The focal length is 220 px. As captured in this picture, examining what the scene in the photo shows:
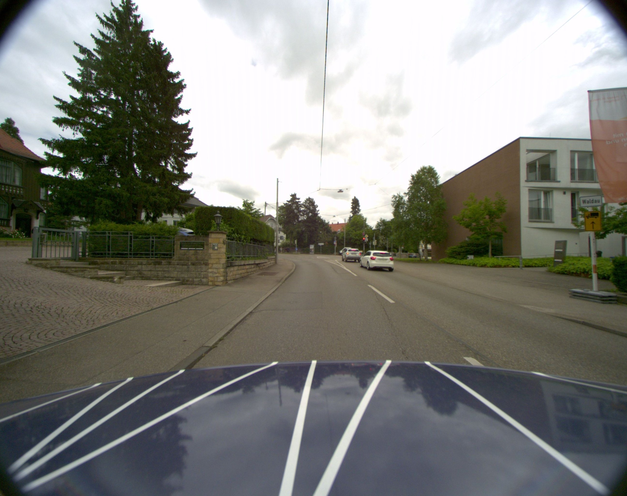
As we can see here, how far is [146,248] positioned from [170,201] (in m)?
14.1

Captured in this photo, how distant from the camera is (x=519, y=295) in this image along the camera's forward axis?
8070mm

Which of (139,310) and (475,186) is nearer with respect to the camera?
(139,310)

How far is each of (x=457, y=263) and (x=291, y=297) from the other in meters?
18.6

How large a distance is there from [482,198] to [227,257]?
2386 centimetres

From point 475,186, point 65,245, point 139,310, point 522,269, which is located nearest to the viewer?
point 139,310

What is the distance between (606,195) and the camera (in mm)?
7179

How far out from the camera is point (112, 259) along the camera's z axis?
28.6 ft

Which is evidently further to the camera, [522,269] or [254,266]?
[522,269]

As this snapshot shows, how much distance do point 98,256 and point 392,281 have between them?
12756 mm

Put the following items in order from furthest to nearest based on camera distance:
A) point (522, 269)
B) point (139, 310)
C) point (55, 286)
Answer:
1. point (522, 269)
2. point (55, 286)
3. point (139, 310)

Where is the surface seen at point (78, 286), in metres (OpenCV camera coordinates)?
(-7.05, 1.07, 6.57)

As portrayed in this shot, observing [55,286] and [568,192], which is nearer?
[55,286]

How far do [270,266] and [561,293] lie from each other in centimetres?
1569

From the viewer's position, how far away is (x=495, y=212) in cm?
1734

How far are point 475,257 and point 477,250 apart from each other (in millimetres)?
1022

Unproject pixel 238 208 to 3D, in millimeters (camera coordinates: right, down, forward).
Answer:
(-8424, -4680, 24466)

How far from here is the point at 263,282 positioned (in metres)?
10.7

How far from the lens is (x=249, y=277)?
11.7 m

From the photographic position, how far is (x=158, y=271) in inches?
337

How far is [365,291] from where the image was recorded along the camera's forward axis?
8.29 metres

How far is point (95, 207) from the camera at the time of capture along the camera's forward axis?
56.8 ft

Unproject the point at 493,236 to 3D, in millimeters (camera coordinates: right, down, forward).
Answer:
(14124, -1106, 17376)
